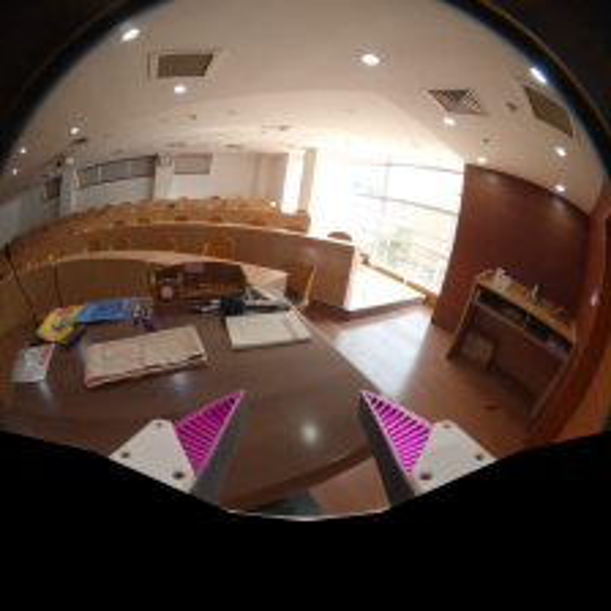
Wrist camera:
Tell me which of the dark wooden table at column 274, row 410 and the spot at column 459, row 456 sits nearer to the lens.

The spot at column 459, row 456

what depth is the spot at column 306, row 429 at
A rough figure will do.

About 0.45 m

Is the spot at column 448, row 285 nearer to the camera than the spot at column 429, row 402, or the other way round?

The spot at column 429, row 402

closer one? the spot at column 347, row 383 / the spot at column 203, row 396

The spot at column 203, row 396

